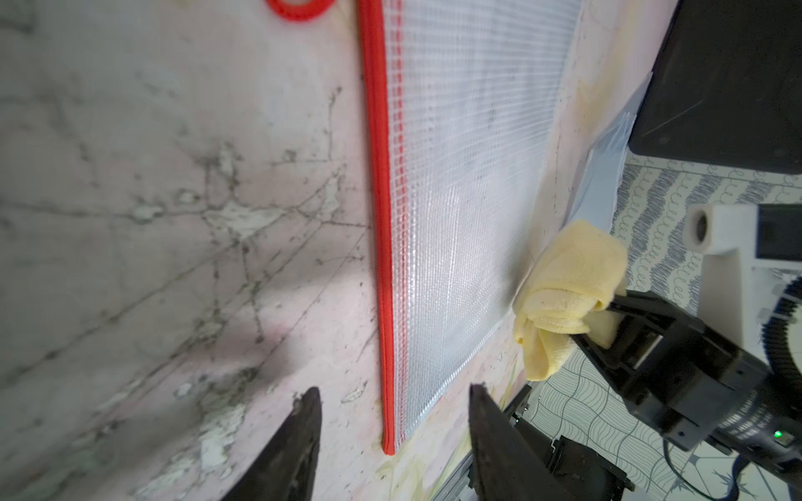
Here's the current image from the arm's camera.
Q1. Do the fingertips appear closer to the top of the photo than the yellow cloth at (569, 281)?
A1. no

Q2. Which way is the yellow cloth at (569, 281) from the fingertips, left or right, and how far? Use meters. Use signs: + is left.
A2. -0.118

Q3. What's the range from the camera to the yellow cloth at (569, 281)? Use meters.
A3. 0.189

